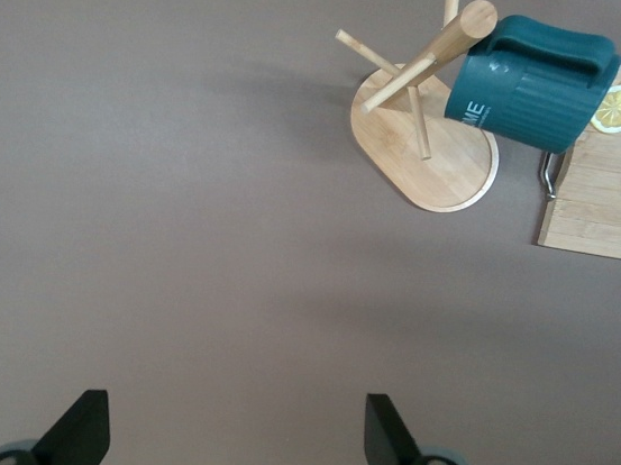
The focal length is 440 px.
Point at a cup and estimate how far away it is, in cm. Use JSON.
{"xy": [530, 81], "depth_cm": 31.1}
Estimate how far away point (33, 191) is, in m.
0.618
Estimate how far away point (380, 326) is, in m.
0.627
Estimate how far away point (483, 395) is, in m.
0.636
